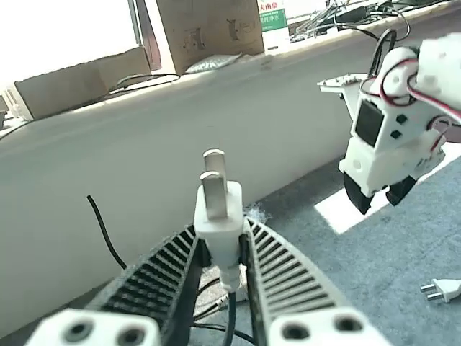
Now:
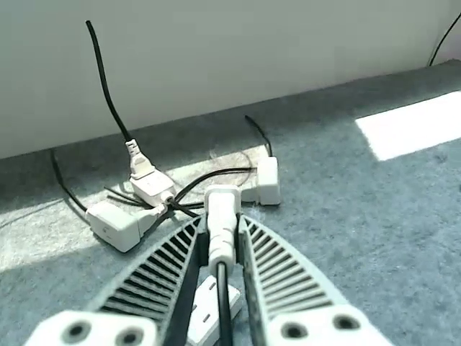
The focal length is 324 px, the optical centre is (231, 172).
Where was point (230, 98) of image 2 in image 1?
hidden
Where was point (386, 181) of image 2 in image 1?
[347, 250]
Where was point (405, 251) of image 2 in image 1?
[372, 304]
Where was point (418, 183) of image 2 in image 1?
[371, 245]
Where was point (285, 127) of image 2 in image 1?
hidden
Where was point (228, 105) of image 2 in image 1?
hidden
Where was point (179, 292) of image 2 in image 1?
on the gripper
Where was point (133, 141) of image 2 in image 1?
hidden
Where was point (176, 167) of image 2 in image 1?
hidden
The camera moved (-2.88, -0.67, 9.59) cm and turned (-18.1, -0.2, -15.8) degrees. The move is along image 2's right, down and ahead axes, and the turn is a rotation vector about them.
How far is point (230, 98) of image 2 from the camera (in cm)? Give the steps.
In image 1: hidden, so can't triangulate
Depth by eye ≈ 48.5 cm
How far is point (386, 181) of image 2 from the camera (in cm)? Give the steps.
In image 1: (347, 250)
Lens distortion: small
Without the rotation = (347, 250) rotated by (18.1, 0.2, 15.8) degrees = (333, 175)
Shift in x = 333 - 386 = -53 px
Pixels from centre = 333 - 231 = 102 px
Depth = (focal length * move right - pixels from centre * move ahead) / shift = (324 * (-2.88) - 102 * 9.59) / (-53) = (-933.12 - 978.18) / (-53) = -1911.3 / (-53) = 36.1 cm
